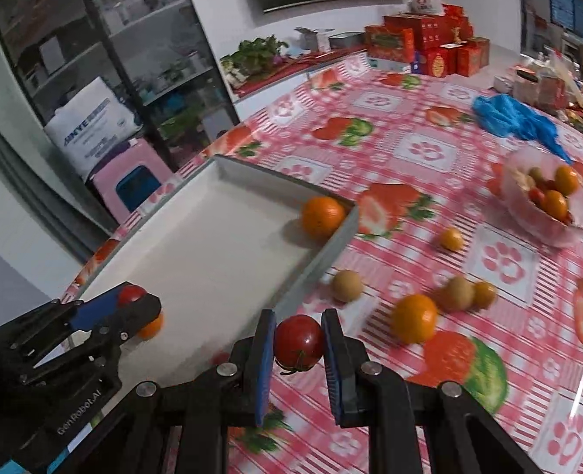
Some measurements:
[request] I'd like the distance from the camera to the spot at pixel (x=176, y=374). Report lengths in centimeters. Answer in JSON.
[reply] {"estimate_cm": 20}
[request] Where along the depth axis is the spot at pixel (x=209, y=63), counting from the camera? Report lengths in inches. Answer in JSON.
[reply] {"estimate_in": 47}
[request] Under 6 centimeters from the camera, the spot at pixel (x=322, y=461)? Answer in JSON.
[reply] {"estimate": false}
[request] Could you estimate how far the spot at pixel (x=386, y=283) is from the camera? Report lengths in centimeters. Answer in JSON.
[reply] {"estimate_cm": 21}
